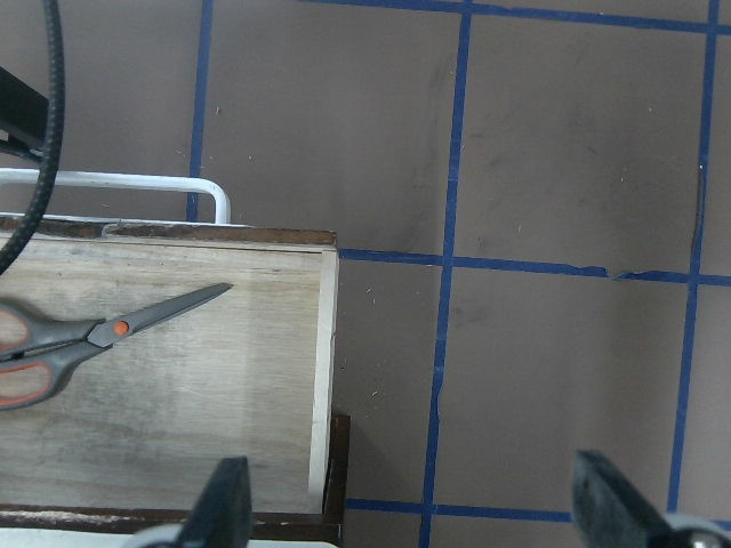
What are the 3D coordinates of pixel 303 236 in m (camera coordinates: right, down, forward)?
(-0.039, -0.024, 0.326)

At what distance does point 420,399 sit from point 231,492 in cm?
39.0

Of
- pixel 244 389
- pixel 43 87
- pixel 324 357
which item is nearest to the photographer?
pixel 324 357

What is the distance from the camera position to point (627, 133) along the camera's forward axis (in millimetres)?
500

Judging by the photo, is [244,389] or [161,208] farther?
[161,208]

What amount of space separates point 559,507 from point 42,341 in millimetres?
467

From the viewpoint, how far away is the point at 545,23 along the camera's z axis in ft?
1.630

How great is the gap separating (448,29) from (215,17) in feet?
0.712

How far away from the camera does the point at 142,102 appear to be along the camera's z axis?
49.2 centimetres

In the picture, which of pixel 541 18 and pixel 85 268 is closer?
pixel 85 268

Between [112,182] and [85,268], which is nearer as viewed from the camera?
[112,182]

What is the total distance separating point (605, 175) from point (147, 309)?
16.50 inches

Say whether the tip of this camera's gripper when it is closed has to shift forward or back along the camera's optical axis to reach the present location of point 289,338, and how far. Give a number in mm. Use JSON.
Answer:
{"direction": "forward", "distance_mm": 220}

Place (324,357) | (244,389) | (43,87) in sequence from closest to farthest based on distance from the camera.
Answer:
(324,357)
(244,389)
(43,87)

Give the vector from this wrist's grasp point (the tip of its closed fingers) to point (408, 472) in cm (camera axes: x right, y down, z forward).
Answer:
(2.7, 12.9, 34.3)

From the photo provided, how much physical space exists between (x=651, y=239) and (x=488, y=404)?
0.725 feet

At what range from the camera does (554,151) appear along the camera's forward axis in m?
0.500

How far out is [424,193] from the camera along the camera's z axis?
1.635ft

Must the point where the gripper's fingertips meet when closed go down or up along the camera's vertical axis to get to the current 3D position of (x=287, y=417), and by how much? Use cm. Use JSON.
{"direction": "down", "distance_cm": 4.2}

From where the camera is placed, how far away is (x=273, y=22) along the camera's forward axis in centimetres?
49.2

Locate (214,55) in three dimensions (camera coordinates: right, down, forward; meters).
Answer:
(-0.142, -0.205, 0.492)

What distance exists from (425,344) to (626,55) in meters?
0.332

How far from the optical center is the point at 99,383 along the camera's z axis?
378mm

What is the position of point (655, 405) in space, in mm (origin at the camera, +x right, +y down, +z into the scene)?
(276, 125, 506)

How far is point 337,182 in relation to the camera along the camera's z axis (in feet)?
1.630

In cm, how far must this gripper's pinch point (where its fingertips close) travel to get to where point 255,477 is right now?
24.5

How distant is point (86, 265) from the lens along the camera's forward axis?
386mm
